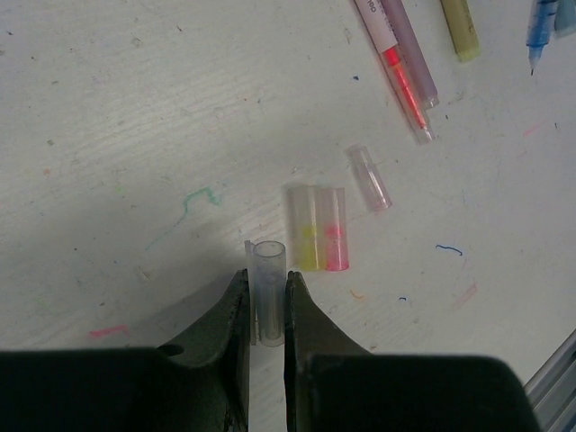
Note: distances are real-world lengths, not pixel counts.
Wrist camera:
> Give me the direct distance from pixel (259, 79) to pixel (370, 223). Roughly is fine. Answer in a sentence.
The distance separating pixel (259, 79) and pixel (370, 223) is roughly 9 centimeters.
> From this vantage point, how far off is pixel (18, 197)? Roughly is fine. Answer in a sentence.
Along the camera's viewing axis, pixel (18, 197) is 12 centimeters out.
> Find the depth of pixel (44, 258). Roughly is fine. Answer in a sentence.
From where the picture was taken, pixel (44, 258) is about 12 centimeters away.
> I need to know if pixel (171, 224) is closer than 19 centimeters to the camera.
Yes.
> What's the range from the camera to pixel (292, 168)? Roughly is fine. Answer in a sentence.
The distance between the camera and pixel (292, 168) comes out to 16 centimeters.
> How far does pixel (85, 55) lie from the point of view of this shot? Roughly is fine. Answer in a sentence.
Measured from the camera, pixel (85, 55) is 12 centimeters away.
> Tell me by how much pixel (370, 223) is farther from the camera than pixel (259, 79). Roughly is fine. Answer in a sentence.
How much farther pixel (370, 223) is than pixel (259, 79) from the camera: 3 centimeters.
